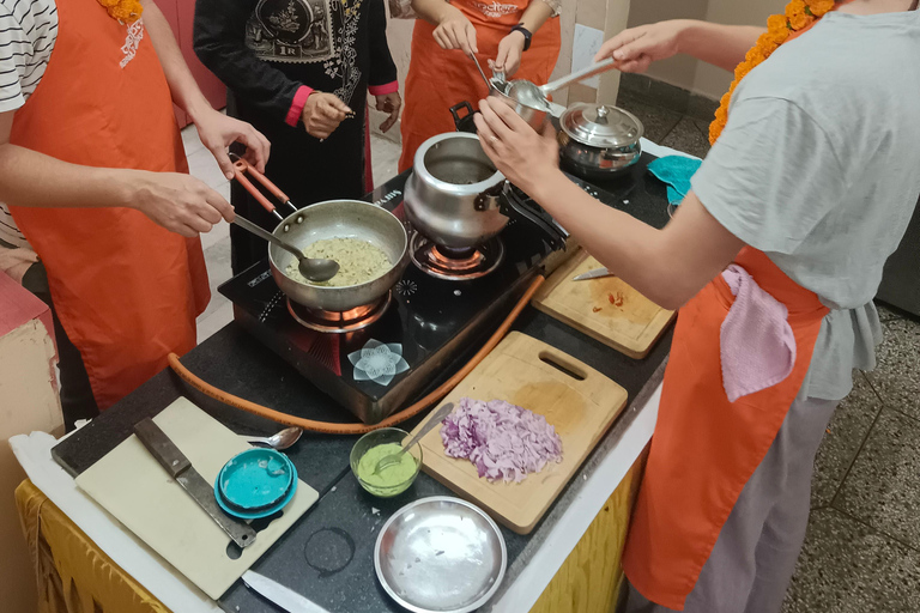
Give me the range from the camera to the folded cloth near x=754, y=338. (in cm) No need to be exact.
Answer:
155 cm
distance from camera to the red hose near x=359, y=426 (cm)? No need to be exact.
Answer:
160 cm
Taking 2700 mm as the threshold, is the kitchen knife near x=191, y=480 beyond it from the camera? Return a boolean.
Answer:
False
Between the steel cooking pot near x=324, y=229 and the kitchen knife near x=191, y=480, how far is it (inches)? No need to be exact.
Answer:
20 in
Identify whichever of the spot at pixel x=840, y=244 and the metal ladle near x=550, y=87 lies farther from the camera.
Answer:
The metal ladle near x=550, y=87
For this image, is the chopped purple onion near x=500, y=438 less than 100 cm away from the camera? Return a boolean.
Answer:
False
